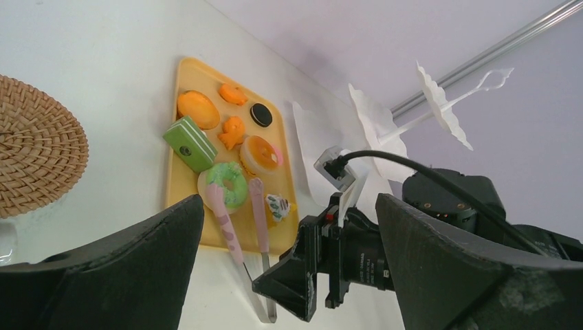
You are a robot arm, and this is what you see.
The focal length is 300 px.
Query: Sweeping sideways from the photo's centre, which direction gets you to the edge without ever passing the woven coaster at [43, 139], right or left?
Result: Right
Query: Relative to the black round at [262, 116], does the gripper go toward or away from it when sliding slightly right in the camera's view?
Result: Away from
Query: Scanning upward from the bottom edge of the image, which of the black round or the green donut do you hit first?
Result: The green donut
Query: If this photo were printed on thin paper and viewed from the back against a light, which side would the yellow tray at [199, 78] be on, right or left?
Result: Right
